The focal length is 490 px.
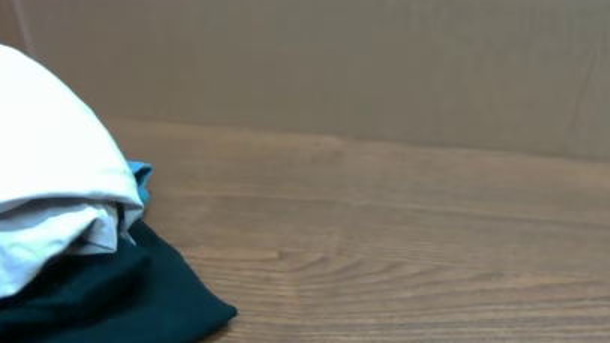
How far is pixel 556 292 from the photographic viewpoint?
354 millimetres

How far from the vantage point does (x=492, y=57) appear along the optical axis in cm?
55.2

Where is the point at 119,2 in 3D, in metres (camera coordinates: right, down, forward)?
(-0.207, -0.190, 0.600)

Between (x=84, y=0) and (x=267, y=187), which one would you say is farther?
(x=84, y=0)

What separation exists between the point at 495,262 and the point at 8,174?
0.34 meters

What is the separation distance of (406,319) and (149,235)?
0.19m

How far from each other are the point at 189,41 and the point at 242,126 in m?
0.12

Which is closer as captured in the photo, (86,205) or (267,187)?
(86,205)

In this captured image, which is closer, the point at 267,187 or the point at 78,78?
the point at 267,187

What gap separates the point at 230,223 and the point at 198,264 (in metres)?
0.06

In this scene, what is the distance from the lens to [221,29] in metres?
0.59

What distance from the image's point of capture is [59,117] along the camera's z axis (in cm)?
32.3

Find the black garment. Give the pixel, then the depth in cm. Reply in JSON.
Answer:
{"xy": [57, 316], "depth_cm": 27.1}

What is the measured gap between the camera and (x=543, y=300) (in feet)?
1.14

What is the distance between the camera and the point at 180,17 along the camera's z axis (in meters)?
0.59

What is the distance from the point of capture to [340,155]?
573mm

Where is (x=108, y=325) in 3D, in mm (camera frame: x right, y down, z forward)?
(-111, 89, 289)

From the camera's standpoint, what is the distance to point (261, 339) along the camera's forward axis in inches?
12.56
